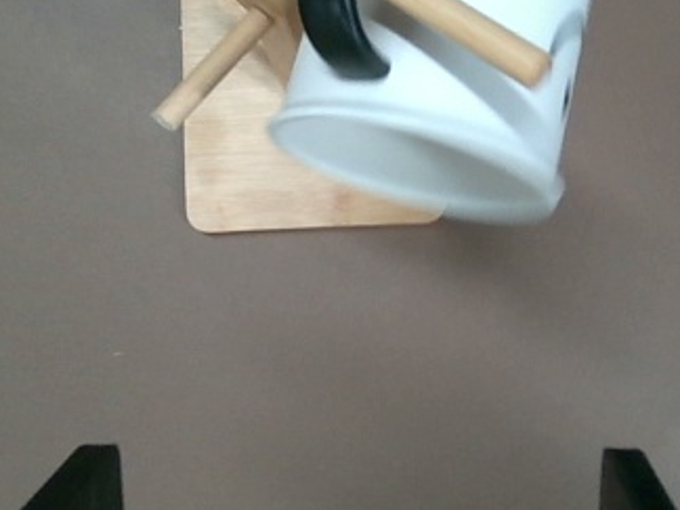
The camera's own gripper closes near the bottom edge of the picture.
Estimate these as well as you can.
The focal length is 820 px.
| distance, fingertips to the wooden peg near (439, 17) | 10.7 cm |
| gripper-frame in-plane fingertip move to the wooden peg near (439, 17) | right 1.7 cm / up 9.9 cm |
